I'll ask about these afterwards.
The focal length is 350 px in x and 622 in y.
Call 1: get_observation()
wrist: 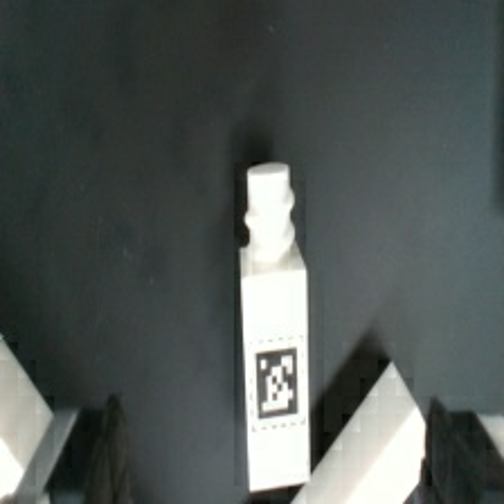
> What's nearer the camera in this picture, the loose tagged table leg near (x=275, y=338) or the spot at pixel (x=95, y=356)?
The loose tagged table leg near (x=275, y=338).
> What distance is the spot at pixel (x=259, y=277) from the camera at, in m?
About 0.160 meters.
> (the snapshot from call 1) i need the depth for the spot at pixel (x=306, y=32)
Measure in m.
About 0.177 meters.
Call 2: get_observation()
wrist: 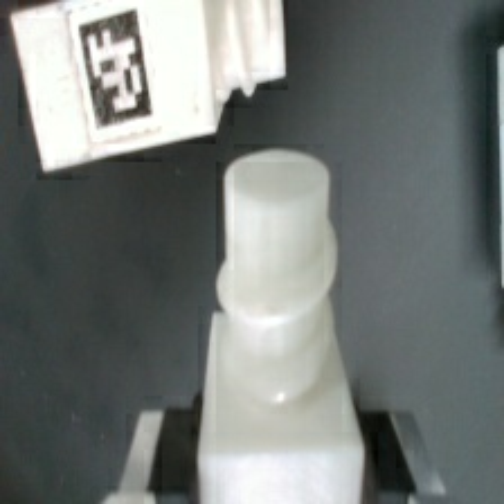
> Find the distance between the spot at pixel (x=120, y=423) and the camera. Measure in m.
About 0.190 meters.
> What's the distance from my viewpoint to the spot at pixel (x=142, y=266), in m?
About 0.170 meters.
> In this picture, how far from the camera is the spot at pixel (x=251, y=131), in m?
About 0.154 meters.
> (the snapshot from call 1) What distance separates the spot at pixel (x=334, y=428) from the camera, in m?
About 0.209 meters.
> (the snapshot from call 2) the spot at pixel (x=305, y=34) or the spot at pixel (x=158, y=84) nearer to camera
The spot at pixel (x=158, y=84).
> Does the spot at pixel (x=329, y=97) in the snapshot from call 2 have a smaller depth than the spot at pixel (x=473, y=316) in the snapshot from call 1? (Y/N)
Y.
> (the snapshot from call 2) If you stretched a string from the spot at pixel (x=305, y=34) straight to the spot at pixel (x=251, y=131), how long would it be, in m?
About 0.031 meters.
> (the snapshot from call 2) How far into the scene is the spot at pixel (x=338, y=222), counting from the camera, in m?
About 0.163 meters.
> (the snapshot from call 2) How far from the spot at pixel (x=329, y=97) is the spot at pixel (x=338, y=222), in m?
About 0.032 meters.
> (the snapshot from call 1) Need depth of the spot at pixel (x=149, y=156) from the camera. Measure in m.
About 0.181 meters.
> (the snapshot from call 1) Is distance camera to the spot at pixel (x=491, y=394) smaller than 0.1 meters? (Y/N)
N.
